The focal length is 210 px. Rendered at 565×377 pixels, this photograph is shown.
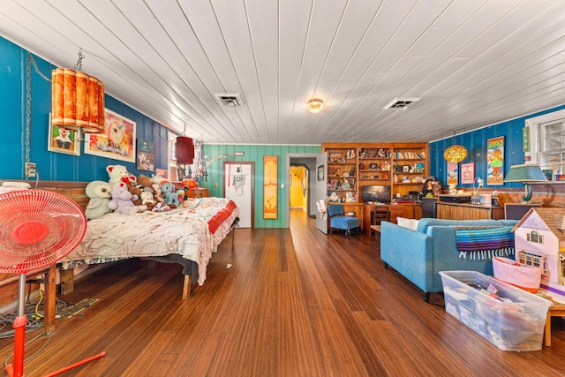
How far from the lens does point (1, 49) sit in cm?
172

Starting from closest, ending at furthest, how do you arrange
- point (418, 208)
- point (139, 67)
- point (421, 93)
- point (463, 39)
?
point (463, 39)
point (139, 67)
point (421, 93)
point (418, 208)

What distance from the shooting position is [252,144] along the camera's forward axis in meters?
5.73

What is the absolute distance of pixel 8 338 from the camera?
58.0 inches

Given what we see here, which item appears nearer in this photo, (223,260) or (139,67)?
(139,67)

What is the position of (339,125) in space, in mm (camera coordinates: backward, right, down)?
(-4074, 1089, -1199)

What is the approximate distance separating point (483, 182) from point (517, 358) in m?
3.82

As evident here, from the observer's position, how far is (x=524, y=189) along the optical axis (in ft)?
11.0

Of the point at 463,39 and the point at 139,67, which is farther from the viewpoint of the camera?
the point at 139,67

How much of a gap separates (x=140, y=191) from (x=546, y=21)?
4.15 metres

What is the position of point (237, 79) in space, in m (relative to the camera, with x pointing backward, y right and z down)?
(-2.32, -0.49, -1.19)

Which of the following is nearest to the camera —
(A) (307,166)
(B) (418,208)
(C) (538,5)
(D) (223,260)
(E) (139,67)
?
(C) (538,5)

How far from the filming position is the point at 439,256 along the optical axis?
6.44 ft

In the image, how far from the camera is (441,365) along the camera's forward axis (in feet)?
4.23

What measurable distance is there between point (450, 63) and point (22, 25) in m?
3.55

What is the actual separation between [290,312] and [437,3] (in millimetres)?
2482

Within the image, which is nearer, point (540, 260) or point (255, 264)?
point (540, 260)

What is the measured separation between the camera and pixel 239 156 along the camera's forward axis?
5.76 meters

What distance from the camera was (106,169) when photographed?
9.27 ft

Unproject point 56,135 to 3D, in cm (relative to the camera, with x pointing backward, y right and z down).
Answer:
(-216, -229, -54)

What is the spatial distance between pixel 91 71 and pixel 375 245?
15.6ft

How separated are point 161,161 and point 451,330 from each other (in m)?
4.65

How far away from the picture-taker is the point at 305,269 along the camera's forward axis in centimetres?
281
